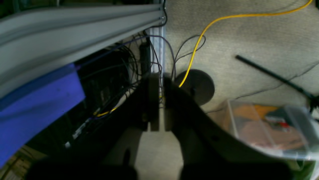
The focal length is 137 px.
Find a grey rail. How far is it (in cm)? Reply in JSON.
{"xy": [74, 30], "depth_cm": 17.8}
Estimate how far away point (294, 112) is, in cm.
61.2
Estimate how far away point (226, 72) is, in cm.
64.3
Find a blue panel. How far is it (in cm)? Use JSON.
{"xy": [37, 104], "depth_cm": 13.1}
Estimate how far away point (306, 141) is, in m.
0.49
